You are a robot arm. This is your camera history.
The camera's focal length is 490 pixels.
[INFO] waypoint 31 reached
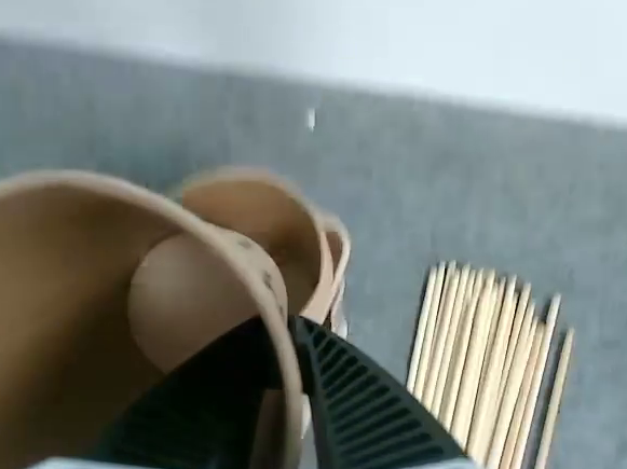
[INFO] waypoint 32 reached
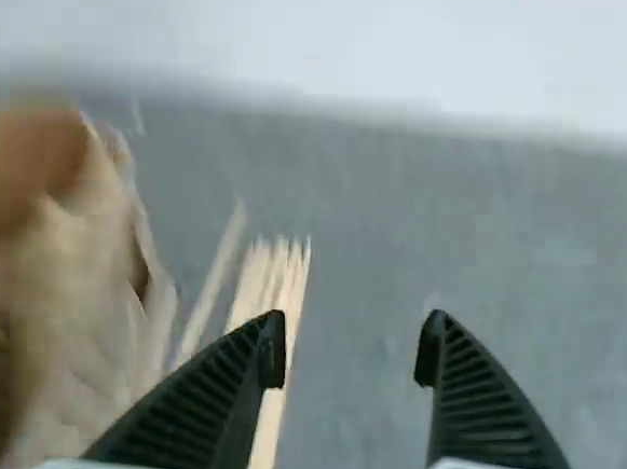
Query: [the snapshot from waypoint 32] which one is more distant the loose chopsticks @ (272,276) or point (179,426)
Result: the loose chopsticks @ (272,276)
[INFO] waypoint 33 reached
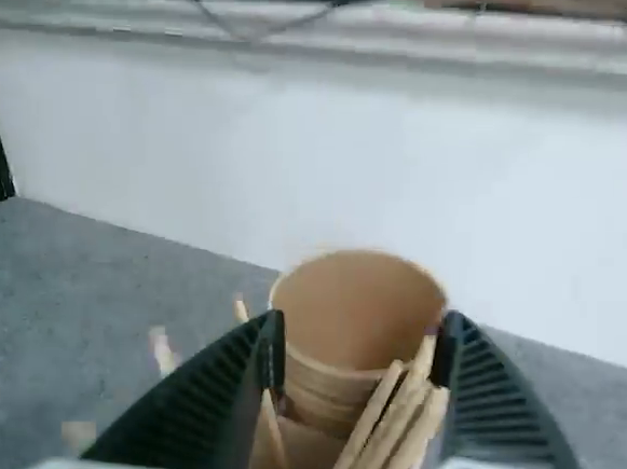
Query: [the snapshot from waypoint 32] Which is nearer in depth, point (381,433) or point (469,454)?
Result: point (469,454)
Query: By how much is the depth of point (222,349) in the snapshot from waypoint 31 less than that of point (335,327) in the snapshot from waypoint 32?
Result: 0.228 metres
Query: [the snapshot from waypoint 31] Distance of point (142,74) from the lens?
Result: approximately 0.484 metres
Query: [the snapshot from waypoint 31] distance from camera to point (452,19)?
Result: approximately 0.371 metres
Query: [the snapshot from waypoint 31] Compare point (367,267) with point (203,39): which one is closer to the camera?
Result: point (367,267)
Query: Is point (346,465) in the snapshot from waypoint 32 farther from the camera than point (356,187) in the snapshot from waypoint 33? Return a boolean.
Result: false
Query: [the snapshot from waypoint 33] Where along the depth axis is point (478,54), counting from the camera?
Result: approximately 0.329 metres
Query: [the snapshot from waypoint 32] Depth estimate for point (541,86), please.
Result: approximately 0.423 metres
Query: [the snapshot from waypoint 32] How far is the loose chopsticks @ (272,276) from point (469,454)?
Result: approximately 0.282 metres
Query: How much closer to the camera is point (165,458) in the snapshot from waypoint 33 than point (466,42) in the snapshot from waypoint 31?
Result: 0.308 metres
